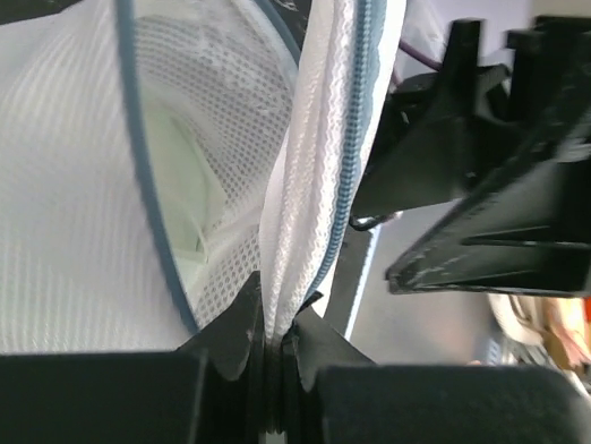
Does the laundry bag located at x=32, y=173 lie farther from the camera than the bra located at x=188, y=191? Write 1 for yes and 0 for no.
Answer:
0
Does the zip located at x=353, y=118 lie farther from the camera than point x=506, y=23? Write 1 for yes and 0 for no.
Answer:
0
Does point x=250, y=356 lie farther from the camera than point x=187, y=82? Write 1 for yes and 0 for no.
Answer:
0
